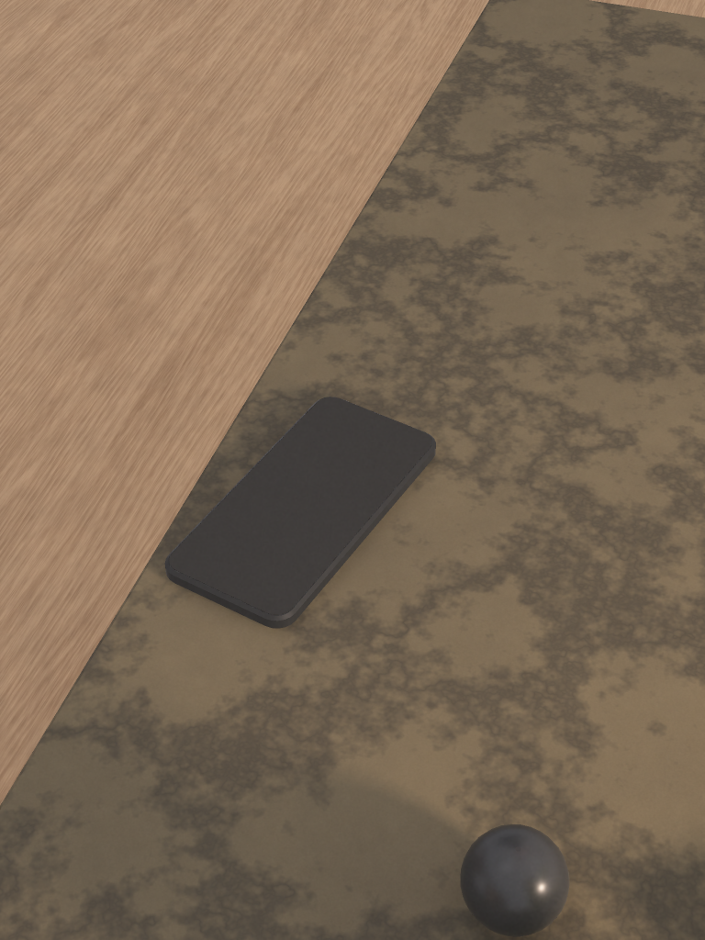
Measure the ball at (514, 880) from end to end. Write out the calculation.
Real size ≈ 3.9 cm
Endpoints: (475, 841), (553, 919)
Size in pixels = √((553 − 475)² + (919 − 841)²) = 110 px
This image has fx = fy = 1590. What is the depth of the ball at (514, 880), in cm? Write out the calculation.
Depth = focal length × real size / size in pixels = 1590 × 3.9 / 110 = 56.4 cm
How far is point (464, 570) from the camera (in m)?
0.722
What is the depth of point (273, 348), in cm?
226.6
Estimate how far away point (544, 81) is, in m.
1.041
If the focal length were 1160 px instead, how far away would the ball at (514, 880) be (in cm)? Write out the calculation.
Depth = focal length × real size / size in pixels = 1160 × 3.9 / 110 = 41.1 cm
